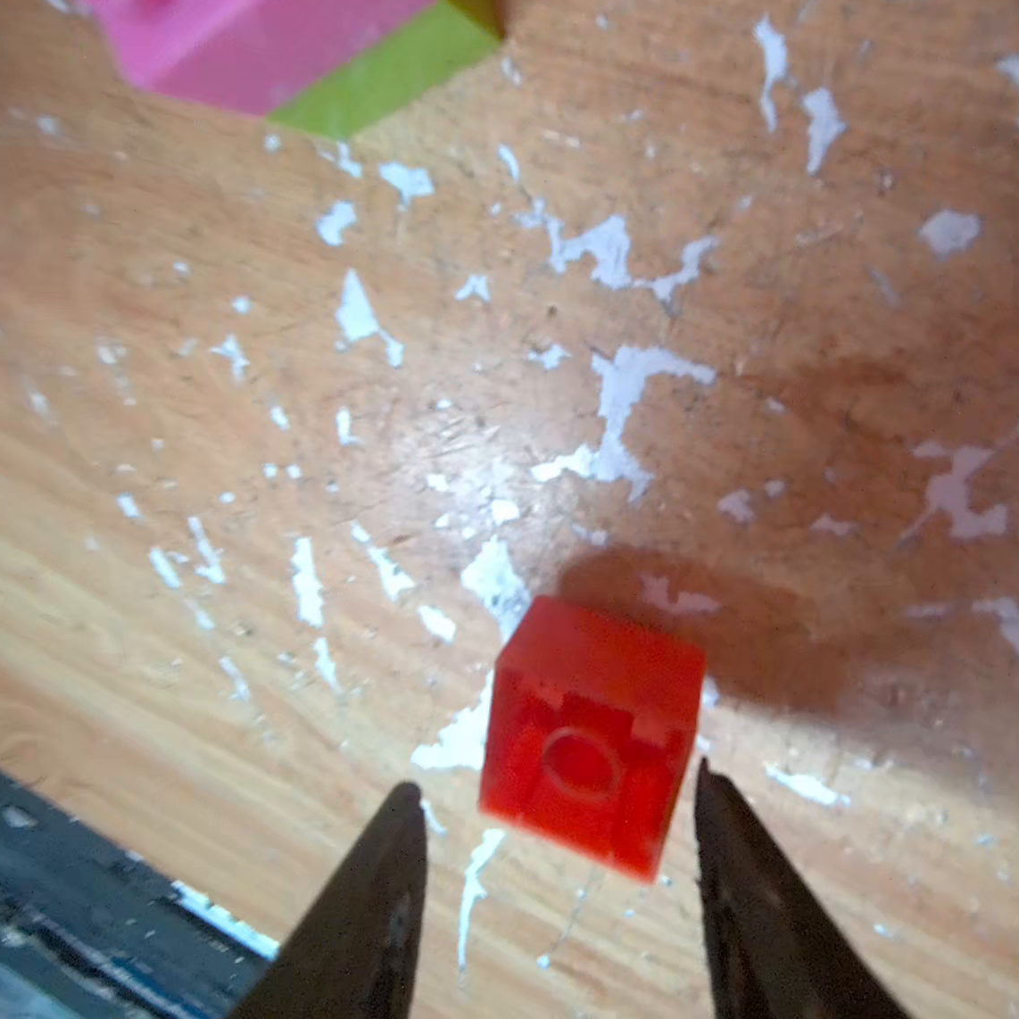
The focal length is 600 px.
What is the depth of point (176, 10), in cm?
6.2
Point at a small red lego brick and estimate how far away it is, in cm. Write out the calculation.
Position in the image: (600, 682)
Endpoints: (492, 709), (686, 764)
Span in the image = √((686 - 492)² + (764 - 709)²) = 202 px
Physical span ≈ 3.2 cm
Distance = focal length × physical span / span in the image = 600 × 3.2 / 202 = 9.5 cm
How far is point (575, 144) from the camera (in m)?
0.09
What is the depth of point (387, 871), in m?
0.07
